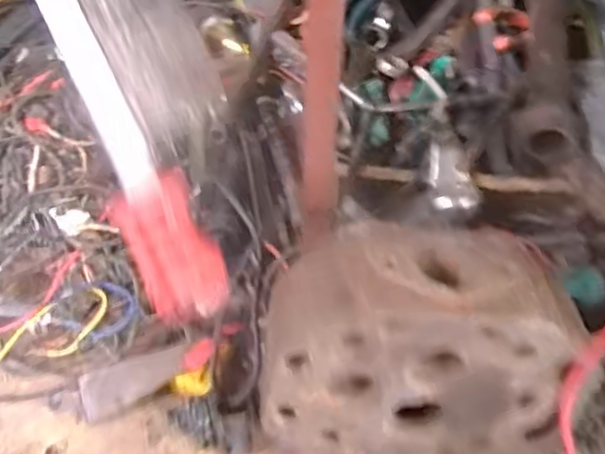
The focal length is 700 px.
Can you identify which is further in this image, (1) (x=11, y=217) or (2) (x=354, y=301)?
(1) (x=11, y=217)

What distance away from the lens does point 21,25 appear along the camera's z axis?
0.90 m

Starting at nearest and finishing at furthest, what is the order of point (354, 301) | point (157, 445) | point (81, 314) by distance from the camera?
point (354, 301) → point (157, 445) → point (81, 314)

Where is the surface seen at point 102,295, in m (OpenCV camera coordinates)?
(-0.168, 0.055, 0.590)

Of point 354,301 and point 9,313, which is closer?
point 354,301

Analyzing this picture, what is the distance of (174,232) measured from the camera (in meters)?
0.24

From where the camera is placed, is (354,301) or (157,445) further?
(157,445)

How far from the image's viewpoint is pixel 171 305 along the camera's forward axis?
9.57 inches

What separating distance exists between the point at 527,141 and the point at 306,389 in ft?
0.96

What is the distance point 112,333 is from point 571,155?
1.311 feet

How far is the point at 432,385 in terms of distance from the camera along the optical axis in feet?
1.53

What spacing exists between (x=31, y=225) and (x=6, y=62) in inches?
11.03

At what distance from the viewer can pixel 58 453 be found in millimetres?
520

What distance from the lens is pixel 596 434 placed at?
52.2cm

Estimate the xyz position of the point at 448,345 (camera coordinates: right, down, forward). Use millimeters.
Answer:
(86, 69, 435)

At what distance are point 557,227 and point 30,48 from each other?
2.080 feet

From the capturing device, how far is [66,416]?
54.0cm

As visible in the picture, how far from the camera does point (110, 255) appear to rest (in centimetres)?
59.6

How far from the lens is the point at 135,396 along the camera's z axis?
1.794ft

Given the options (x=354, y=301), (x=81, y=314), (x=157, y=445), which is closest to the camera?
(x=354, y=301)

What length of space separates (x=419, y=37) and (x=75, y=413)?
0.50 m

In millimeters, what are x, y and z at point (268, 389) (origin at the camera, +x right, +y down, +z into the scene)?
(-22, 100, 454)

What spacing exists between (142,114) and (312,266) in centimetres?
22.8
